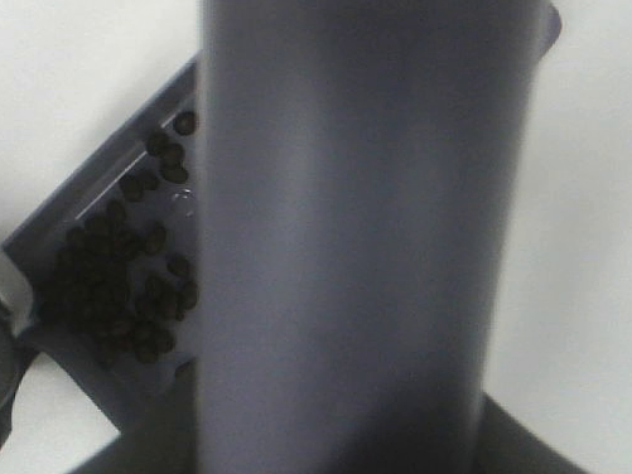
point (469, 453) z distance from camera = 3.1 in
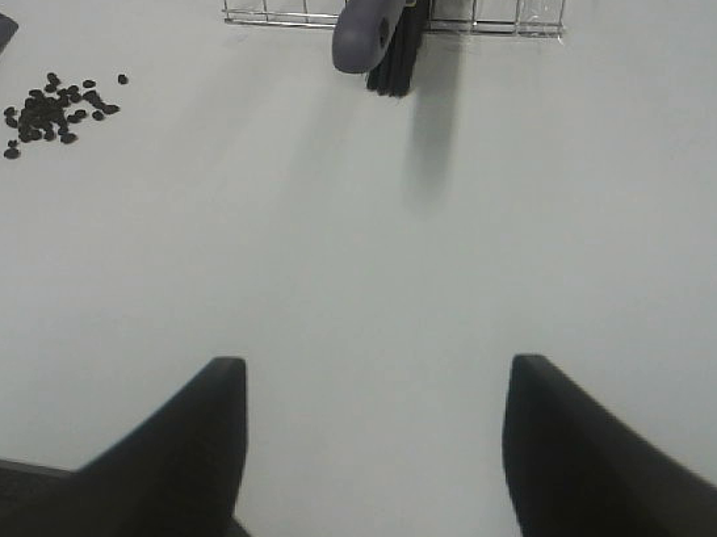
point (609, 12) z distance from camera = 22.1 in
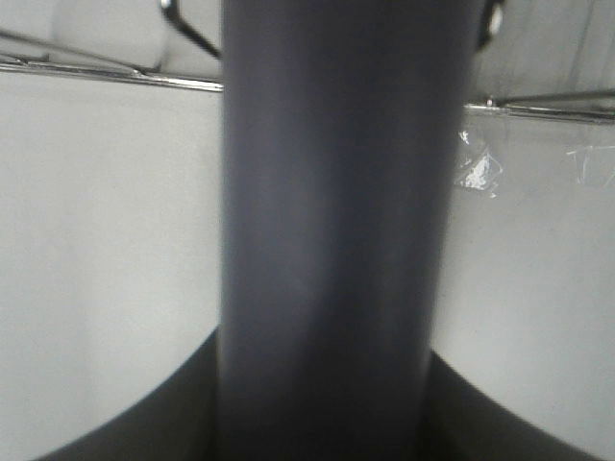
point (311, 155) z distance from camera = 2.7 in
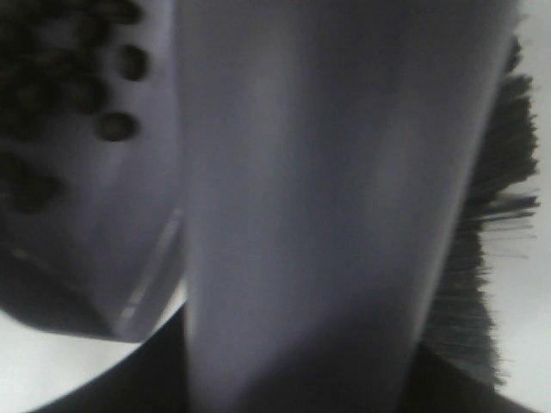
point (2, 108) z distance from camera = 4.5 in
